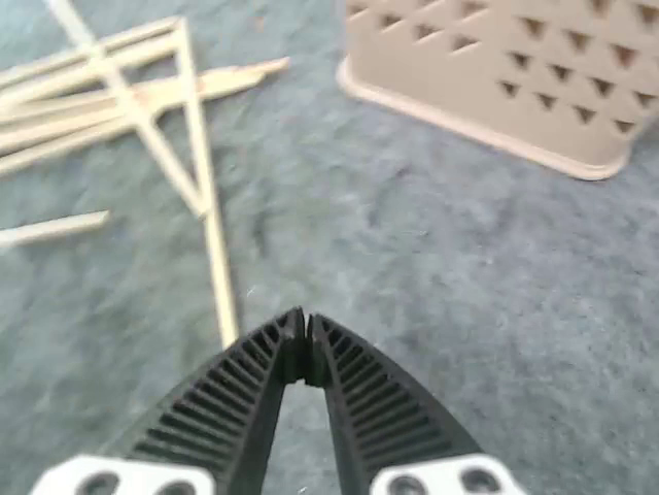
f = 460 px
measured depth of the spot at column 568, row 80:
17.6 cm.
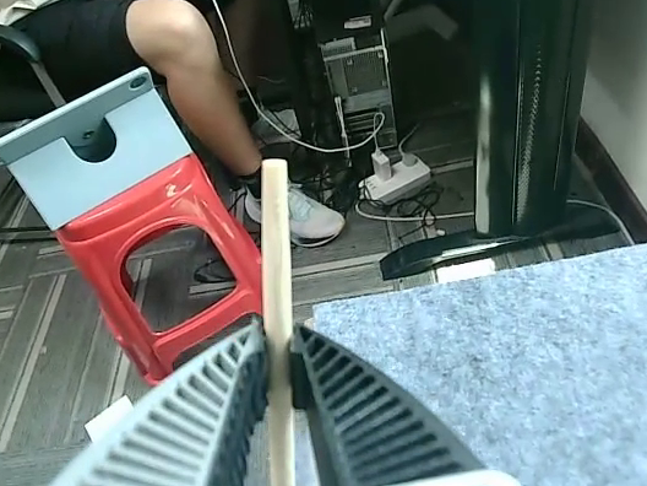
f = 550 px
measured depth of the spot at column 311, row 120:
122.3 cm.
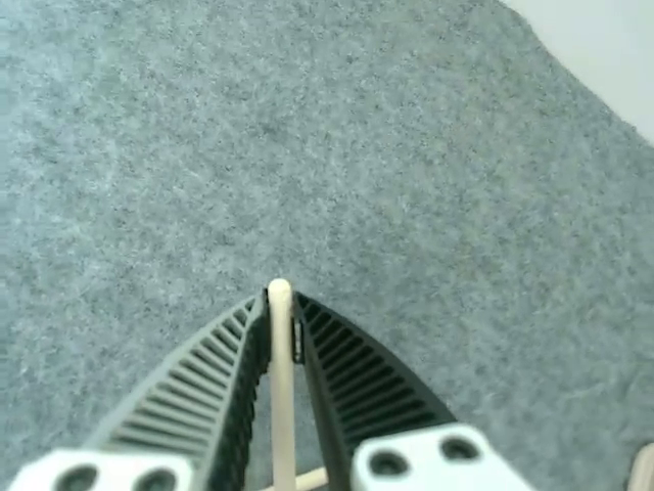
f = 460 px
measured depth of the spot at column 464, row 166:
24.7 cm.
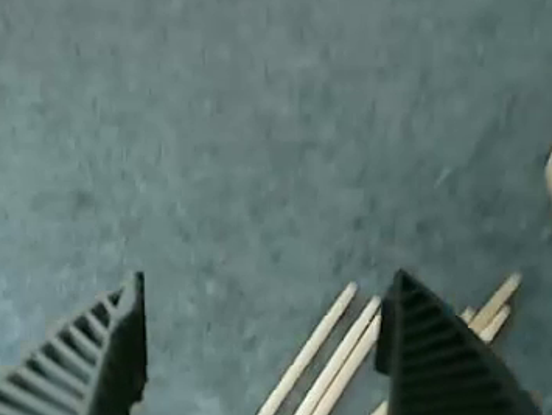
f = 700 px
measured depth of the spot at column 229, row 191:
34.8 cm.
